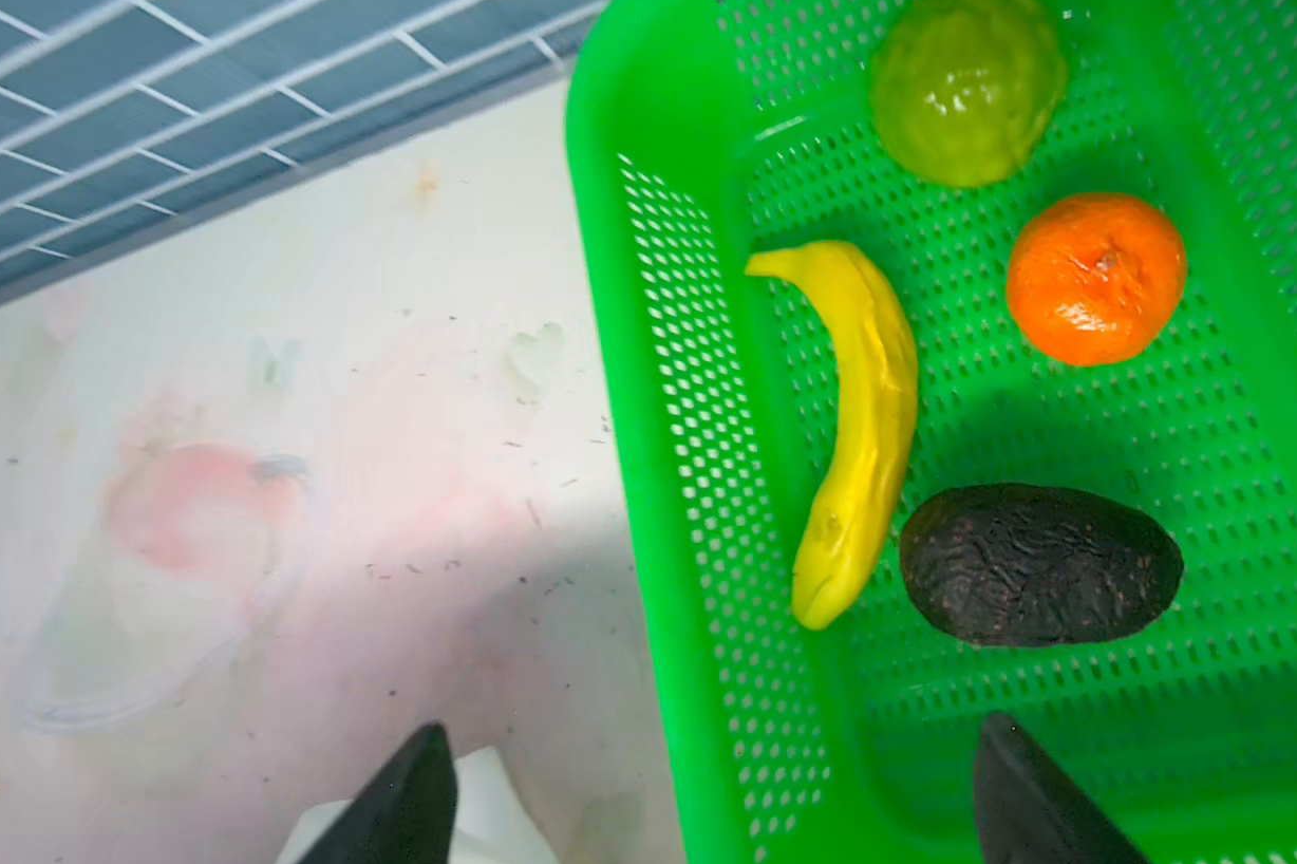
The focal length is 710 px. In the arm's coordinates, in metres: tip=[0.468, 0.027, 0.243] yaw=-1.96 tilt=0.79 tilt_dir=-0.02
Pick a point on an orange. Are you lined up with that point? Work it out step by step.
Orange: pixel (1097, 263)
Going straight down, the gripper lands at: (881, 611)
Gap right in the picture ~ 0.090 m
Gap up in the picture ~ 0.117 m
Picture right, in the arm's axes = (cos(yaw), sin(yaw)) = (cos(-1.96), sin(-1.96)) = (-0.379, -0.925)
Picture up, in the arm's axes = (-sin(yaw), cos(yaw)) = (0.925, -0.379)
Move = gap right * picture right + gap up * picture up = 0.090 * (-0.379, -0.925) + 0.117 * (0.925, -0.379) = (0.074, -0.128) m
Target = tip + move = (0.468, 0.027) + (0.074, -0.128) = (0.542, -0.101) m
Distance to move = sqrt(0.074**2 + (-0.128)**2) = 0.148 m
Lined up (within 0.02 m)? 0.148 >= 0.02, so no
